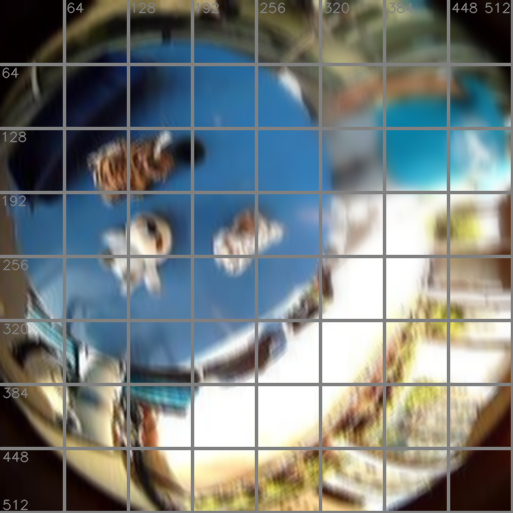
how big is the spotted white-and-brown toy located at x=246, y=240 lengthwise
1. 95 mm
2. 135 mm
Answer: 2. 135 mm
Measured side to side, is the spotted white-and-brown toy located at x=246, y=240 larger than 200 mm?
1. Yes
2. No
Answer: 2. No
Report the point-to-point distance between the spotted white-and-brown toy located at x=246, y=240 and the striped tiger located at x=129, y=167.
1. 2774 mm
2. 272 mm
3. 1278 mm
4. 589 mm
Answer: 2. 272 mm
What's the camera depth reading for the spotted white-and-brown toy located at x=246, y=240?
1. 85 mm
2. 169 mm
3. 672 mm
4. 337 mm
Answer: 4. 337 mm
